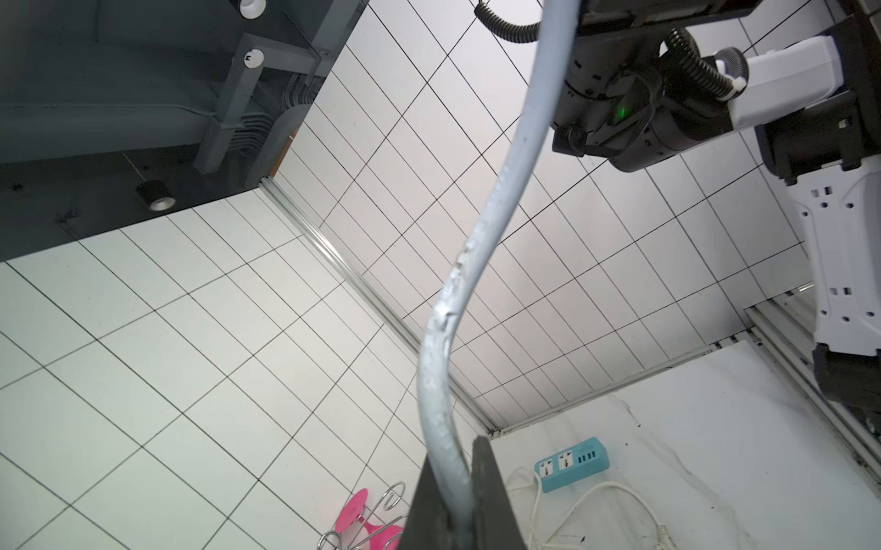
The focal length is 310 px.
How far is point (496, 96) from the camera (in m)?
0.572
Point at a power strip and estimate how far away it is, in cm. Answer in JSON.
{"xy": [579, 461], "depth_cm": 60.4}
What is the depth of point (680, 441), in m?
0.536
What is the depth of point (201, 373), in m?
0.522
